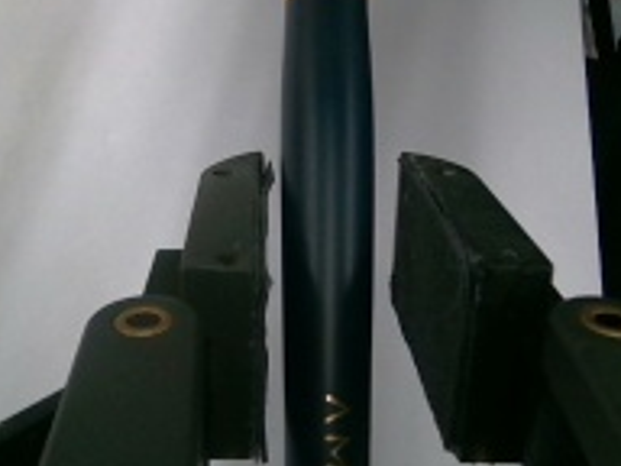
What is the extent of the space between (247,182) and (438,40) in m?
0.17

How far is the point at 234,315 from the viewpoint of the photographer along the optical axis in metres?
0.08

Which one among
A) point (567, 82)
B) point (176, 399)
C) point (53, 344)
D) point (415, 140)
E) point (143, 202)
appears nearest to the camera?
point (176, 399)

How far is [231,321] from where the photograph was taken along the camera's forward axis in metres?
0.08

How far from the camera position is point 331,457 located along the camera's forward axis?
0.274 ft

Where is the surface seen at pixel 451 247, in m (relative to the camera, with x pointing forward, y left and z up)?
(0.085, -0.017, -0.002)

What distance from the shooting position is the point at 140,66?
19.9cm

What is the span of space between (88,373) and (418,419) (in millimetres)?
132

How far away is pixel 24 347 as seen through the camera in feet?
0.52

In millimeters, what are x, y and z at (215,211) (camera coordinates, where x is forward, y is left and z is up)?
(88, 12, 3)

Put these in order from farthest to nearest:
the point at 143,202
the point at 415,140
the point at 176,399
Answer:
the point at 415,140 > the point at 143,202 > the point at 176,399

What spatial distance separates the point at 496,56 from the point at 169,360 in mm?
212

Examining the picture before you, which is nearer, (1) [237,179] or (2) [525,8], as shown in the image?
(1) [237,179]

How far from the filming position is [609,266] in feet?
0.75

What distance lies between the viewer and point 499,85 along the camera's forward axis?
0.797 ft

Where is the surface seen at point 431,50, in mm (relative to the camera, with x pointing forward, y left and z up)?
(239, -40, 62)

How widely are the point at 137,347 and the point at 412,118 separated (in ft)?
0.56

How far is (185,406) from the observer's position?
6.0 cm

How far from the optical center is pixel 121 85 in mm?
194

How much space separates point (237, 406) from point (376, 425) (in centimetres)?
10.6

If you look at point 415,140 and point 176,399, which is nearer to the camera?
point 176,399

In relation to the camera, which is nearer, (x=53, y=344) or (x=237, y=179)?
(x=237, y=179)
